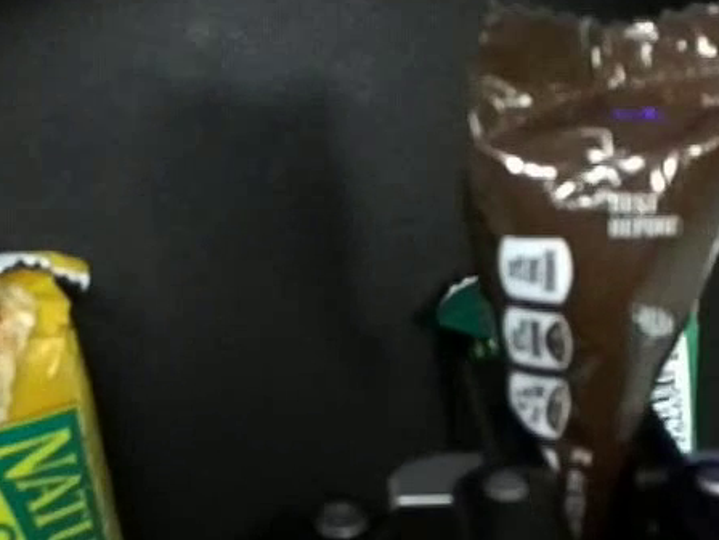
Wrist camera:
Prompt: What's the depth of point [82, 203] in this frame? Round it.
Response: about 20 centimetres

Prompt: Estimate the camera's range to point [119, 97]. Round it.
Response: about 20 centimetres

Prompt: From the camera, how far is point [613, 151]? Round it.
Response: about 13 centimetres

Prompt: Taking depth into account, what's the distance between point [613, 151] and point [132, 137]? Round it.
Response: about 10 centimetres

Prompt: Estimate how far point [119, 97] lies from point [556, 232] in the physical scene. Round it.
Response: about 9 centimetres

